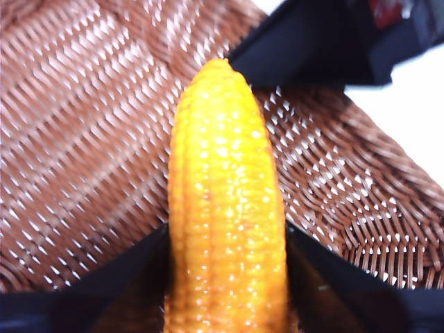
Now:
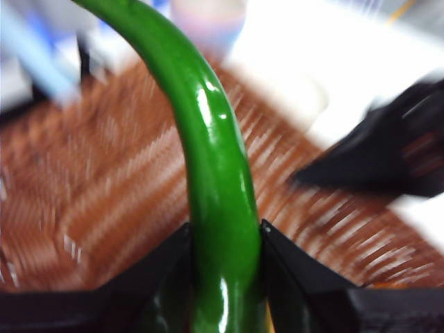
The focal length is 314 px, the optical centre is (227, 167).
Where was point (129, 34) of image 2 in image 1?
out of view
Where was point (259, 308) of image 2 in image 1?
moved
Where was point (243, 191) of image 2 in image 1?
moved
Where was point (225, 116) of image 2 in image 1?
moved
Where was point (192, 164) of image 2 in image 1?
moved
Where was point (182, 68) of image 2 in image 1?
out of view
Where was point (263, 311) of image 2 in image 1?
moved
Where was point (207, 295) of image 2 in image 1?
moved
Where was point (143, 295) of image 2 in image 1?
on the gripper
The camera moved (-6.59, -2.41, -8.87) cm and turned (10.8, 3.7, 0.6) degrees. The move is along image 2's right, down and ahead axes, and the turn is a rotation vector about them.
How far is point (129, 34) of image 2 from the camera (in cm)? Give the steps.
Same point in image 1: out of view, so can't triangulate
Depth by eye ≈ 11.7 cm
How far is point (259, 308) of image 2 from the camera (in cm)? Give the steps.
Same point in image 1: it moved, so can't triangulate
Depth by eye ≈ 10.9 cm
